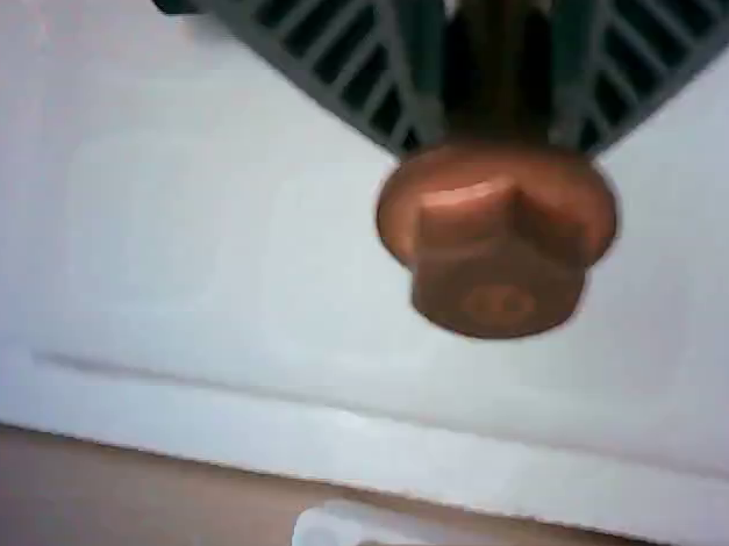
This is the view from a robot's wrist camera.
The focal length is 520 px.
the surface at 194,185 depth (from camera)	27.7 centimetres
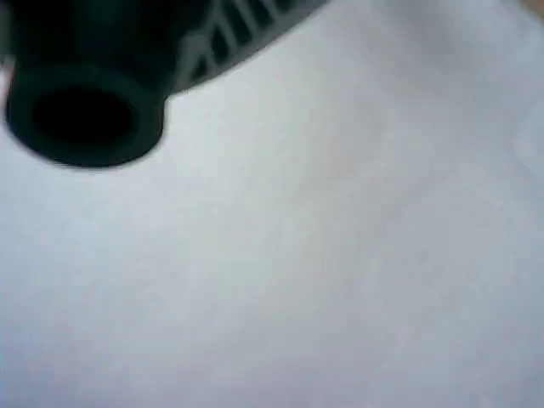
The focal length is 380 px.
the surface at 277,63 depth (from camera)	18.2 centimetres
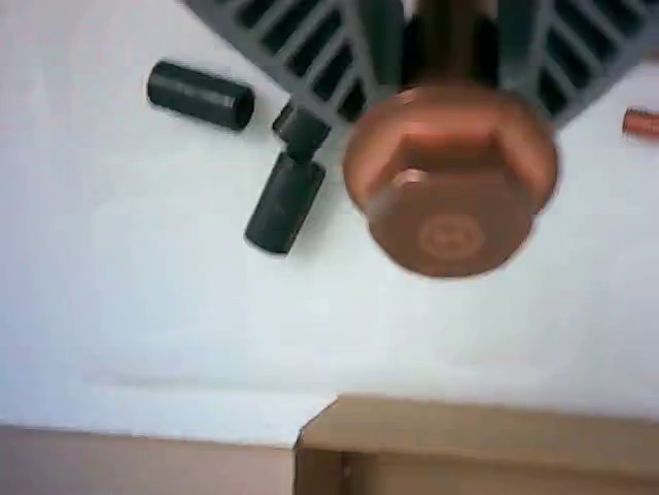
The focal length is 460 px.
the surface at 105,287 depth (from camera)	30.9 centimetres
